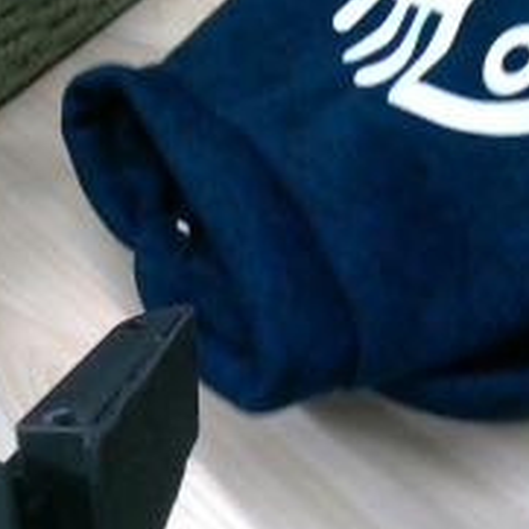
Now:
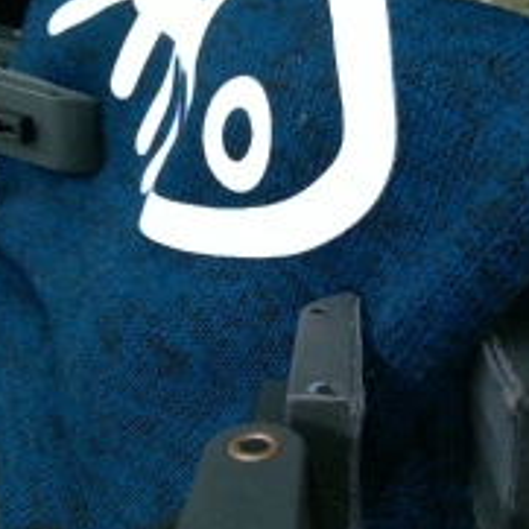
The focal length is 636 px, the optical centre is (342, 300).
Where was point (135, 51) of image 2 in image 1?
moved
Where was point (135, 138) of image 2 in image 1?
moved
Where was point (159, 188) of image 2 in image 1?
moved
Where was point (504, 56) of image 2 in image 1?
moved
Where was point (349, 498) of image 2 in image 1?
on the gripper
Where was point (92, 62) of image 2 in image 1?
moved
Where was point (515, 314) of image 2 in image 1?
on the gripper
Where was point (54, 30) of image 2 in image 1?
moved
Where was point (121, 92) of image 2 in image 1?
moved
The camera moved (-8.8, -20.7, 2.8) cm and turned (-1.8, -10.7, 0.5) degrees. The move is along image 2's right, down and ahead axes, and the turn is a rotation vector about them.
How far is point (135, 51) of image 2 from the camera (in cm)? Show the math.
Same point in image 1: it moved, so can't triangulate
Estimated depth ≈ 17.4 cm
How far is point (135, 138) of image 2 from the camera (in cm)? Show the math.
Same point in image 1: it moved, so can't triangulate
Estimated depth ≈ 17.3 cm
